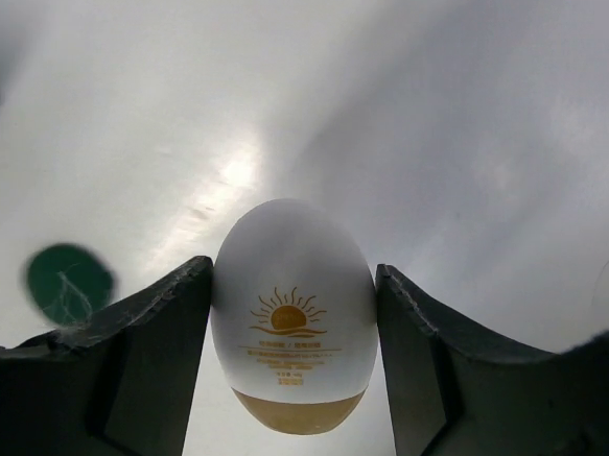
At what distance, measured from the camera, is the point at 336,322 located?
0.451ft

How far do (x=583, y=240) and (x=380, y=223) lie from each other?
0.118 metres

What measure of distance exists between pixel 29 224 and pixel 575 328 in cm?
33.6

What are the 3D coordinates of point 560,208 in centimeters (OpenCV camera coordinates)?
(14.4, -1.1, 22.7)

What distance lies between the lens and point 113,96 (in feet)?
0.727

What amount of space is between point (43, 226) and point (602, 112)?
32.0 cm

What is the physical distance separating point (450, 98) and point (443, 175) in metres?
0.041

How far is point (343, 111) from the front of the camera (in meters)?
0.218

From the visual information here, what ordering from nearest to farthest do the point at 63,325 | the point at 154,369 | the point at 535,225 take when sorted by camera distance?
the point at 154,369 < the point at 535,225 < the point at 63,325

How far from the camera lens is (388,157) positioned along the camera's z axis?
0.224 meters

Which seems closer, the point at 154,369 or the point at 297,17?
the point at 154,369

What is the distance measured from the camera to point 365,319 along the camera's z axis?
0.471 ft

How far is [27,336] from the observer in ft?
0.872

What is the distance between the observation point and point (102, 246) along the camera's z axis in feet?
0.808

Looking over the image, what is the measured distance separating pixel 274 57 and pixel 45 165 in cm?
14.4

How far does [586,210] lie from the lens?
0.227m

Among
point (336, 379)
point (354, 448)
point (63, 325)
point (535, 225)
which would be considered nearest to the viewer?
point (336, 379)

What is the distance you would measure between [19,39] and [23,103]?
3.3cm

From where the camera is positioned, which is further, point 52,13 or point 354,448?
point 354,448

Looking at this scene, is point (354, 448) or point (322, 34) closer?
point (322, 34)

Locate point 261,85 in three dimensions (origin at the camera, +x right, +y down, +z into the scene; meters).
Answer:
(-0.023, -0.076, 0.216)

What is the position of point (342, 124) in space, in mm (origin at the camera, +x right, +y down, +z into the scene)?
(20, -56, 220)

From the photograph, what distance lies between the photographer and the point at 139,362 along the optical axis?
0.087 metres
